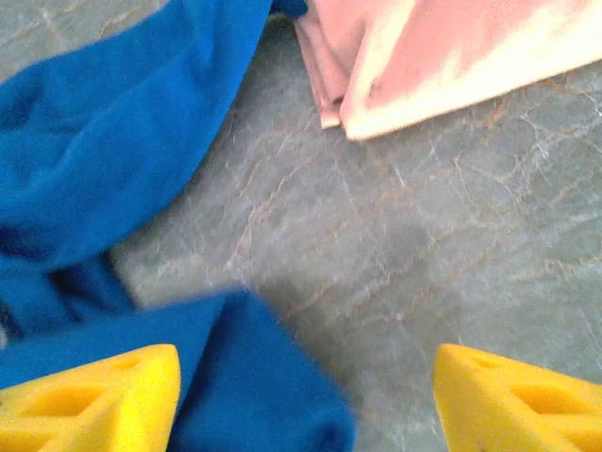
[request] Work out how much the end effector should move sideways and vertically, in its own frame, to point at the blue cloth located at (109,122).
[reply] left by 9.3 cm; up by 3.9 cm
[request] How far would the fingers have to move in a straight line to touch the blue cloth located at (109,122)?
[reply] 14.7 cm
